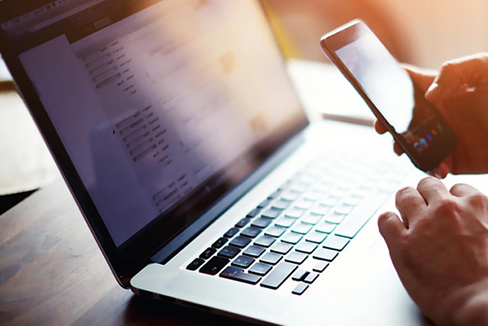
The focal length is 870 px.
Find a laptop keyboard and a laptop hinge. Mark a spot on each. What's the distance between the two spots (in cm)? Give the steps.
Laptop keyboard: at (301, 224), depth ≈ 80.1 cm
Laptop hinge: at (226, 200), depth ≈ 85.3 cm
Difference across the image ≈ 7.9 cm
Depth difference = 85.3 - 80.1 = 5.2 cm
Straight-line distance = sqrt(difference across the image^2 + depth difference^2) = sqrt(7.9^2 + 5.2^2) = 9.5 cm
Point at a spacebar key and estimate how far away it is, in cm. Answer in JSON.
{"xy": [361, 214], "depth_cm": 81.4}
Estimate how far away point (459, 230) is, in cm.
70.6
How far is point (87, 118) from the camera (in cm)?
74.1
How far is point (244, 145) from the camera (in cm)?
88.0
